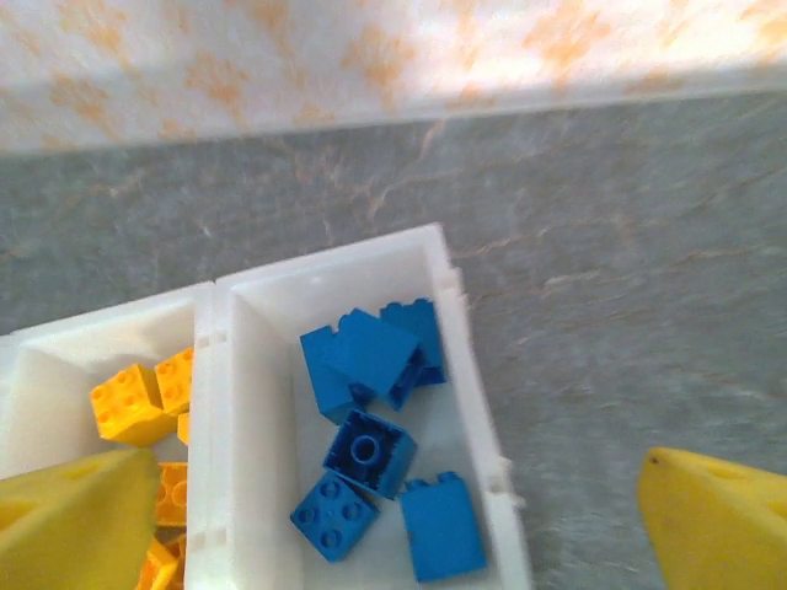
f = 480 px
Q: Looking at the gripper, is the blue lego @ (444, 535) off to its left or its right?
A: right
Q: Looking at the gripper, is the yellow brick @ (174, 374) off to its left or its right?
A: left
Q: Looking at the gripper, is the blue brick @ (332, 516) off to its left or its right?
A: left
Q: Vertical offset of the blue brick @ (332, 516) w.r.t. gripper axis, gripper frame. I need it in mm.
A: down by 134
Q: What's the approach distance from the fingertips to the yellow brick @ (174, 374) (mm)?
A: 156
